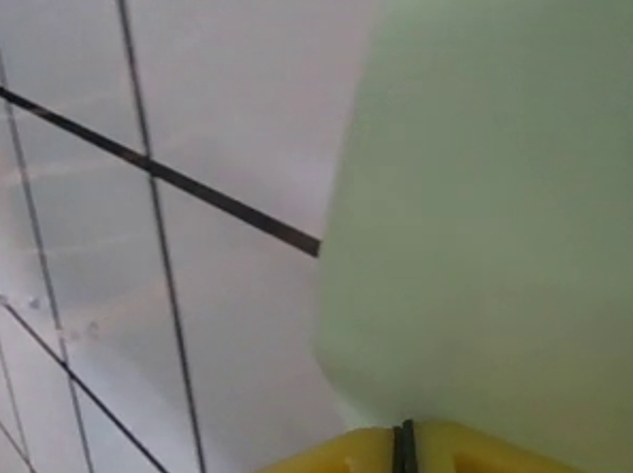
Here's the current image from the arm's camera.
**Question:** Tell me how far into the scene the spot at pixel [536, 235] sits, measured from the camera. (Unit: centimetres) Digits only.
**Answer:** 8.9

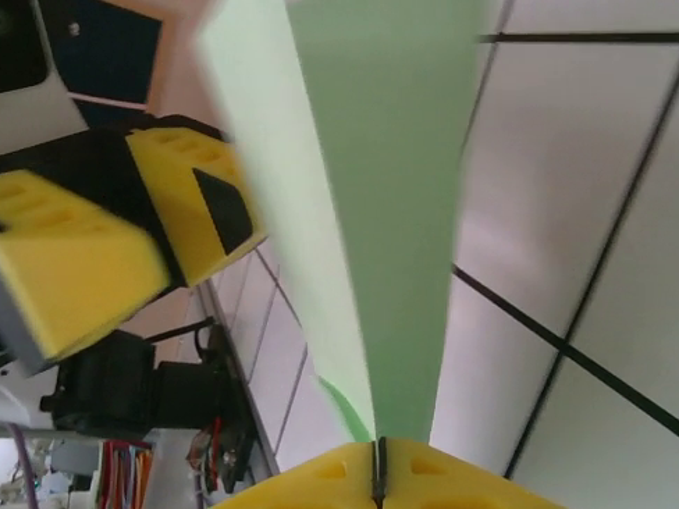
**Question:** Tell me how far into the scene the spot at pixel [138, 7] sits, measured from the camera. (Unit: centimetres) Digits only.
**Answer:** 68.0

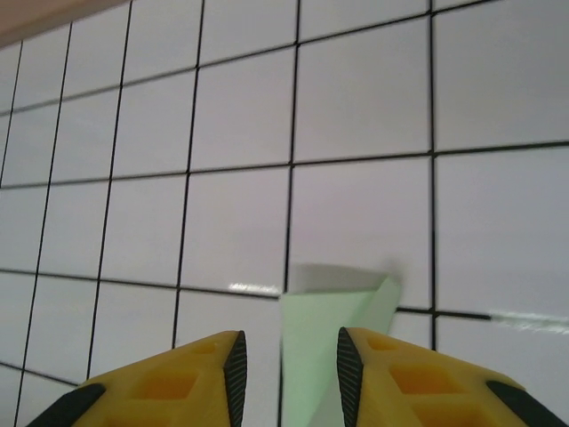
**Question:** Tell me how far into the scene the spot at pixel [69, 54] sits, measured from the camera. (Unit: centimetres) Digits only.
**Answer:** 41.1

